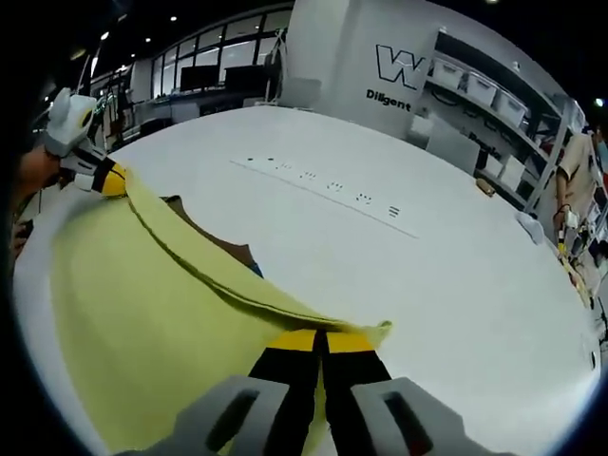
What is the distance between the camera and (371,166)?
0.35 meters

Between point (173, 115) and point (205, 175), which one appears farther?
point (173, 115)

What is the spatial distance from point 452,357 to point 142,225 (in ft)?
1.01

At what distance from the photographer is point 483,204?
383mm

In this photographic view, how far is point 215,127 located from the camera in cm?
43.6

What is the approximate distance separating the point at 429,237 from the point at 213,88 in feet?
10.29

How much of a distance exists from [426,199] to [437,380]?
0.28 m

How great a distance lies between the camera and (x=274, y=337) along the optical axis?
4.25 inches

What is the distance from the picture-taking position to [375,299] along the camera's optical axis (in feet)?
0.49

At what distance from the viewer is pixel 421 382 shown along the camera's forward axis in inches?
3.91

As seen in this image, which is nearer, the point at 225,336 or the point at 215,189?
the point at 225,336

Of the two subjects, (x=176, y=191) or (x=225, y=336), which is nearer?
(x=225, y=336)

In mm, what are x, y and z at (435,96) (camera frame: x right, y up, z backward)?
(1316, 1556, -1482)

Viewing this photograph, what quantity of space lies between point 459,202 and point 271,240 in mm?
384

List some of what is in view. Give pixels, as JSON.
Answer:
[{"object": "lifted cloth", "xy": [142, 323]}]

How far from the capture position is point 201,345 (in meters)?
0.09

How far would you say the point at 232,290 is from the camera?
119 mm

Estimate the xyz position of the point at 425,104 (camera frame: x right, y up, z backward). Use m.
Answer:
(1.210, 1.483, -1.595)
